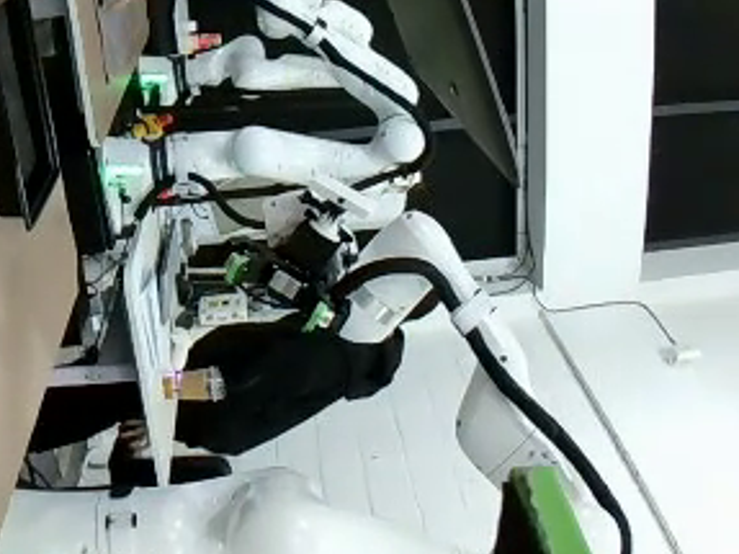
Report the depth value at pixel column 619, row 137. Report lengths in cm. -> 493.6 cm.
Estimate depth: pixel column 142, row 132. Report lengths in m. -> 2.044 m.
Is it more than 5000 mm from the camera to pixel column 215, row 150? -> No.
